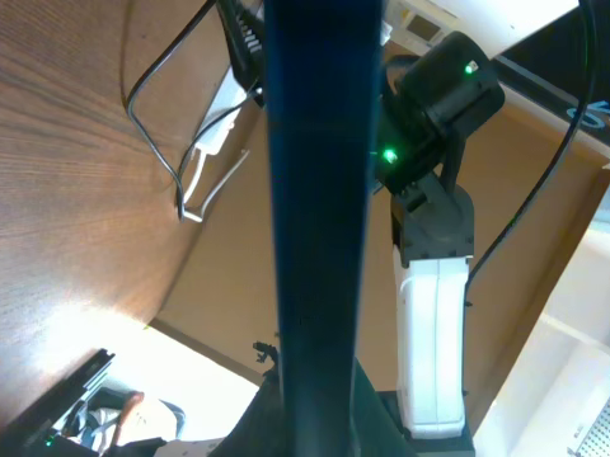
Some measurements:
As for the spot at pixel <263, 282> and the spot at pixel <427, 41>, the farther away is the spot at pixel <263, 282>.
The spot at pixel <446, 305> appears at a camera distance of 14.5 inches.
Comparing the spot at pixel <580, 404> and the spot at pixel <376, 307>, the more distant object is the spot at pixel <580, 404>.
The scene depth at the spot at pixel <549, 371> is 97.7 inches.
From where the picture was taken, the spot at pixel <9, 288> is about 11.7 inches away.
The vector from the spot at pixel <376, 307> to the spot at pixel <9, 288> has a length of 29.6 inches.
The actual distance between the spot at pixel <427, 41> and the spot at pixel <580, 404> is close to 103.4 inches.
